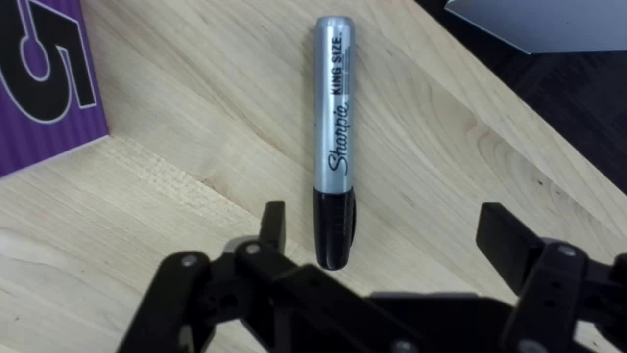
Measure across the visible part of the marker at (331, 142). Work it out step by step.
Real span ≈ 1.8 cm
Edge pixels: (317, 143), (352, 142)
Span in pixels = √((352 − 317)² + (143 − 142)²) = 35 px
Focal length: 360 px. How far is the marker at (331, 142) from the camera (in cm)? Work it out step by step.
Distance = focal length × real span ÷ span in pixels = 360 × 1.8 ÷ 35 = 18.5 cm
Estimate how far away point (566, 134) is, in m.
1.155
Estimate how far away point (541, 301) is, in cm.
8.6
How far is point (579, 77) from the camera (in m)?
1.104
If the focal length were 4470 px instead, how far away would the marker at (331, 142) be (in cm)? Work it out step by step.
Distance = focal length × real span ÷ span in pixels = 4470 × 1.8 ÷ 35 = 229.9 cm
